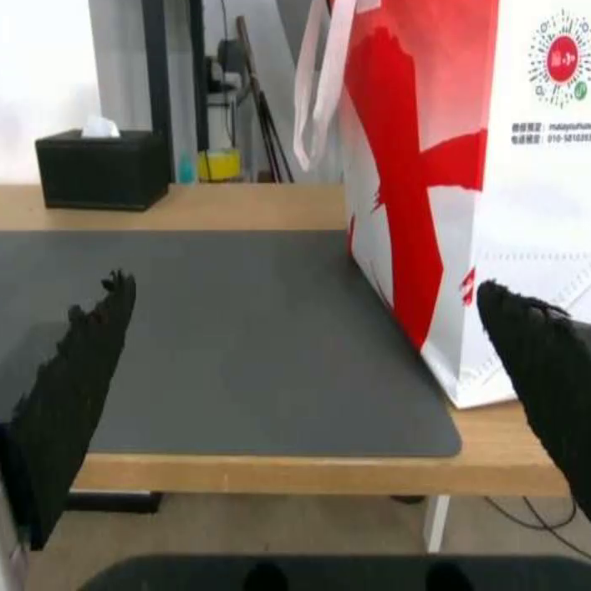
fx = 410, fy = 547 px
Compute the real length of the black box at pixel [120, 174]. ~23.5 cm
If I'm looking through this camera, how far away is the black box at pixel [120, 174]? ~71.6 cm
